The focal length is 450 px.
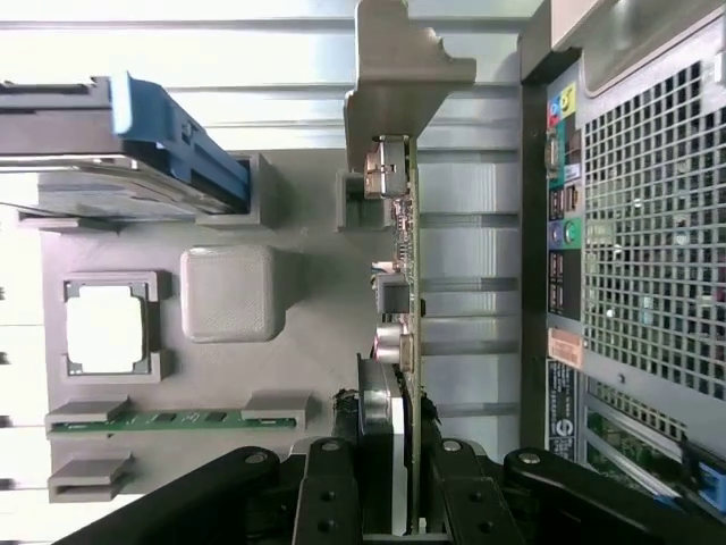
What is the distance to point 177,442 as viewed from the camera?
0.273m

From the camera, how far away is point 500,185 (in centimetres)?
27.6

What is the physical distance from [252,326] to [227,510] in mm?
53

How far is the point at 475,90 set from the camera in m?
0.273

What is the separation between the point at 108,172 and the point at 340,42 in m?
0.190

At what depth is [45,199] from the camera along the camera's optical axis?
0.579 ft

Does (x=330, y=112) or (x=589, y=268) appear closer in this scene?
(x=589, y=268)

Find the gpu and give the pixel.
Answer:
(404,295)

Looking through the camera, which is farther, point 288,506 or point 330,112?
point 330,112

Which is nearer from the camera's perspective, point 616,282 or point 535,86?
point 616,282

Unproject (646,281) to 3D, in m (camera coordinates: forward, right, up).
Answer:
(0.176, 0.113, -0.001)

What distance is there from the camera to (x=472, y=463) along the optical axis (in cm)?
10.0

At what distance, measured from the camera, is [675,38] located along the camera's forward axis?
0.515ft

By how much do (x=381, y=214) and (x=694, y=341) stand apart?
14.9 centimetres

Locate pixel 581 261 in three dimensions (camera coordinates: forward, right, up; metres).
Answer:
(0.226, 0.111, 0.008)

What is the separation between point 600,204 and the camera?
0.207 meters

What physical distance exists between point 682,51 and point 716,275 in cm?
7.9

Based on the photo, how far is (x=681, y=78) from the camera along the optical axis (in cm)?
15.5
